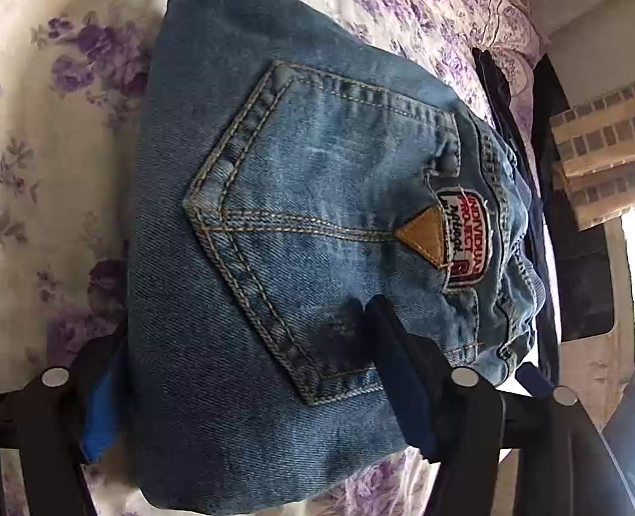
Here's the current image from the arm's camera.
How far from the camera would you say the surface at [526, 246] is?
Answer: The distance from the camera to the surface at [526, 246] comes out to 0.528 m.
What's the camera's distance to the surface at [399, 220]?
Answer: The camera depth at the surface at [399, 220] is 0.137 m.
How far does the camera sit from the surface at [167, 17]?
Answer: The surface at [167, 17] lies at roughly 0.102 m from the camera.
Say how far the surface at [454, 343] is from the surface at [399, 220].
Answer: The distance of the surface at [454, 343] from the surface at [399, 220] is about 0.056 m.
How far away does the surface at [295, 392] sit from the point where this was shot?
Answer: The surface at [295, 392] has a depth from the camera of 0.096 m.
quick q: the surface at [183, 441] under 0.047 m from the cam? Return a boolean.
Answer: false
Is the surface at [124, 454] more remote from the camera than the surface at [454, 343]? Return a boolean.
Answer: false
